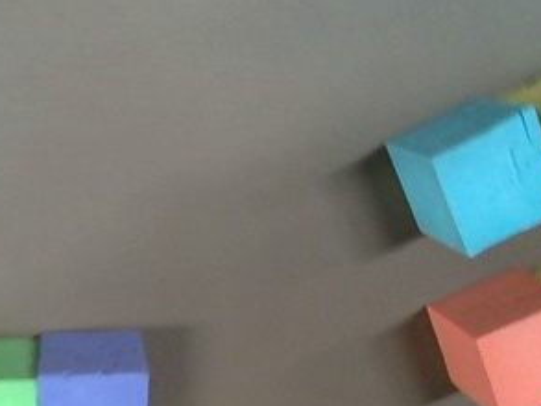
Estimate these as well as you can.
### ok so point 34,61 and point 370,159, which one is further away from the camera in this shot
point 370,159

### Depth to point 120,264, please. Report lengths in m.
approximately 0.413 m

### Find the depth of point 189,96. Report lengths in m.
approximately 0.404 m

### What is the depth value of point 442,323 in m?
approximately 0.456 m

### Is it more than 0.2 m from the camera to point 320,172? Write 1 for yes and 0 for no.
1

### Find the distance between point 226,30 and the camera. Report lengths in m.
approximately 0.402 m

